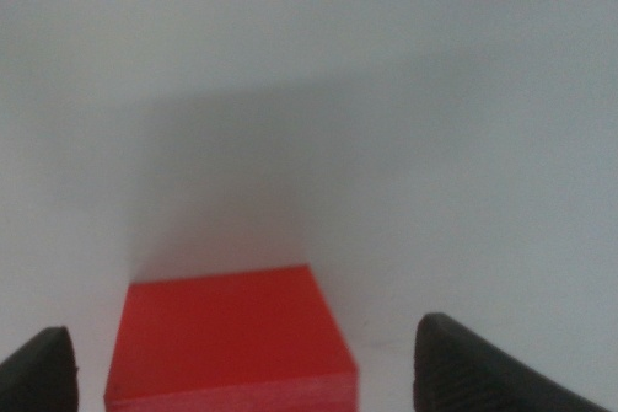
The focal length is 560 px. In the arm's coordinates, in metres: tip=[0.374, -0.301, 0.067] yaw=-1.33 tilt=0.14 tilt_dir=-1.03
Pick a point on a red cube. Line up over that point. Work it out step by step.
Red cube: at (229, 340)
Going straight down, the gripper lands at: (251, 366)
Offset right in the picture ≈ -0.005 m
Offset up in the picture ≈ 0.005 m
Picture right, in the arm's axes = (cos(yaw), sin(yaw)) = (cos(-1.33), sin(-1.33)) = (0.238, -0.971)
Picture up, in the arm's axes = (-sin(yaw), cos(yaw)) = (0.971, 0.238)
Move = offset right × picture right + offset up × picture up = -0.005 × (0.238, -0.971) + 0.005 × (0.971, 0.238) = (0.004, 0.006) m
New position = tip + move = (0.374, -0.301) + (0.004, 0.006) = (0.378, -0.295) m
Length of the move = √(0.004² + 0.006²) = 0.007 m
Lined up before the move (within 0.02 m)? 0.007 < 0.02, so yes
